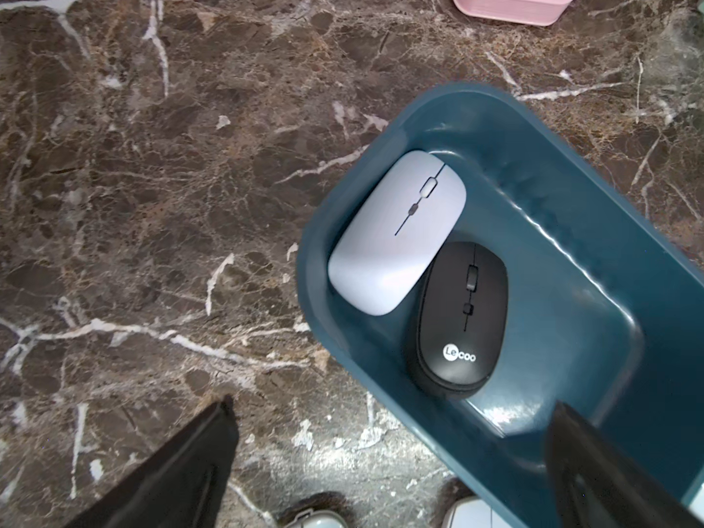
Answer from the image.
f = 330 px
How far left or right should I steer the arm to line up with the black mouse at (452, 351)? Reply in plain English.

From here, 4.0 centimetres to the right.

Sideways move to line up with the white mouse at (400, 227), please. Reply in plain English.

Should be 0.8 centimetres to the right.

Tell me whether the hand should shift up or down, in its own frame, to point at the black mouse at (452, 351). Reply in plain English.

Go down.

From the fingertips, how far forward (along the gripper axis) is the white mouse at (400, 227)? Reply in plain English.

12.9 centimetres along the approach axis.

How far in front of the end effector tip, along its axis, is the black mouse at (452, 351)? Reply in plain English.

8.8 centimetres forward.

